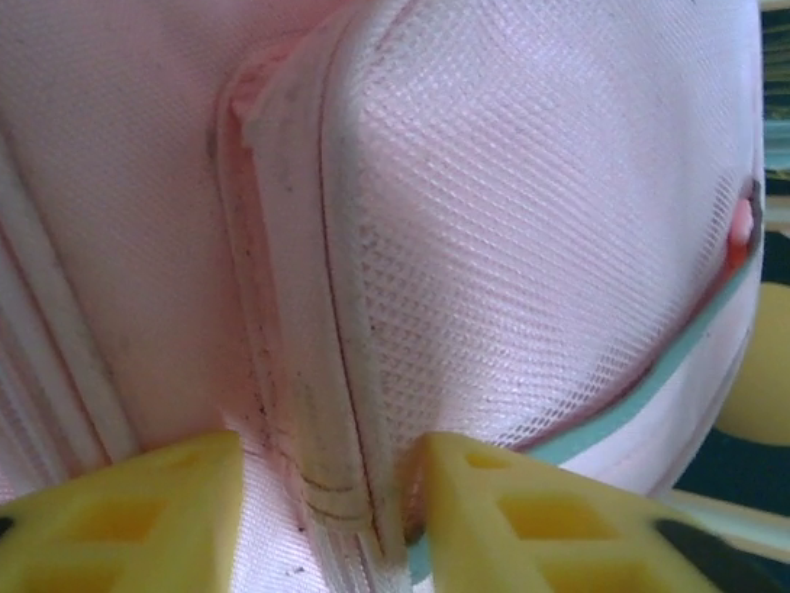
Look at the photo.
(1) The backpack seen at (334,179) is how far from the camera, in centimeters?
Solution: Approx. 7.4 centimeters.
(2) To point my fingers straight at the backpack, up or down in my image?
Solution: Up.
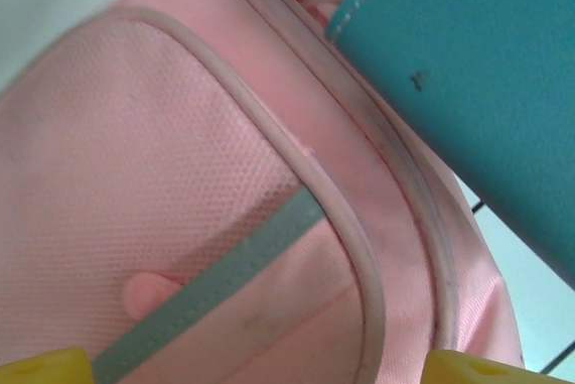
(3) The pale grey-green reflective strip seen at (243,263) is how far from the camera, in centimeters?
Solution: Approx. 10.5 centimeters.
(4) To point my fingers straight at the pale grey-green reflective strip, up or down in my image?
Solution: Up.
